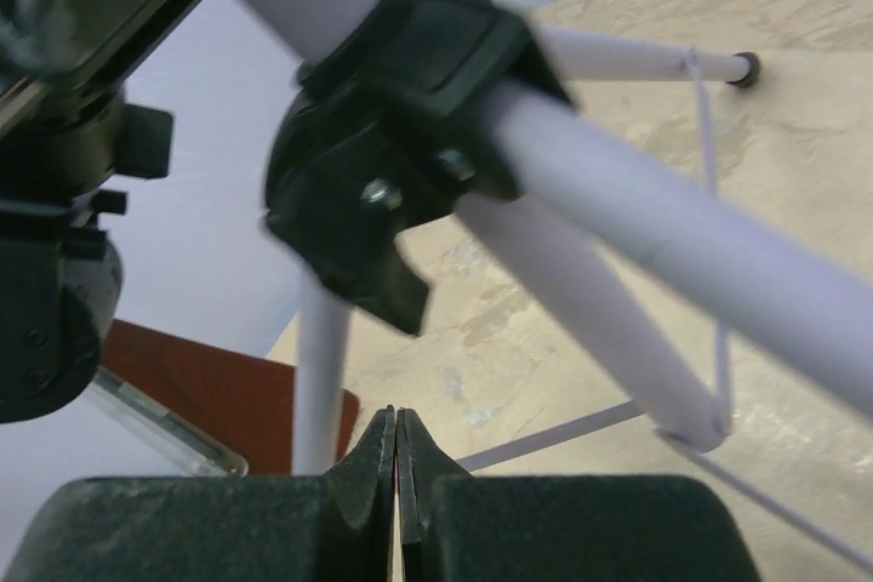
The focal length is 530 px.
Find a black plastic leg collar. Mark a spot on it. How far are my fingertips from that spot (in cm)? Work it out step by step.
Where the fingertips would meet: at (396, 427), depth ≈ 14.6 cm
Black plastic leg collar: at (382, 152), depth ≈ 8.3 cm
Forward = object depth - fingertip depth = 8.3 - 14.6 = -6.3 cm
Right of the fingertips ≈ -0.1 cm
Down from the fingertips ≈ -5.9 cm
Total distance = sqrt(forward^2 + right^2 + down^2) = sqrt((-6.3)^2 + (-0.1)^2 + (-5.9)^2) = 8.6 cm
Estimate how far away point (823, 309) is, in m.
0.067
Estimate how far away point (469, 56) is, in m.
0.074
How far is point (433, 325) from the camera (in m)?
0.406
